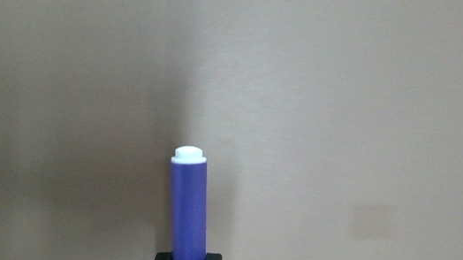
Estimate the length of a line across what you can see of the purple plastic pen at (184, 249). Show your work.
Actual size: about 1.4 cm
Opposite edges: (172, 249), (205, 249)
Size in pixels = 205 - 172 = 33 px
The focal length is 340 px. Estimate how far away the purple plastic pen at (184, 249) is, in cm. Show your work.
Depth = focal length * actual size / size in pixels = 340 * 1.4 / 33 = 14.4 cm
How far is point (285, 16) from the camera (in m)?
0.199
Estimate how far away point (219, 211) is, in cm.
20.7
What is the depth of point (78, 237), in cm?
20.1
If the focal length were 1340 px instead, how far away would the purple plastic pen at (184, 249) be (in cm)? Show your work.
Depth = focal length * actual size / size in pixels = 1340 * 1.4 / 33 = 56.8 cm
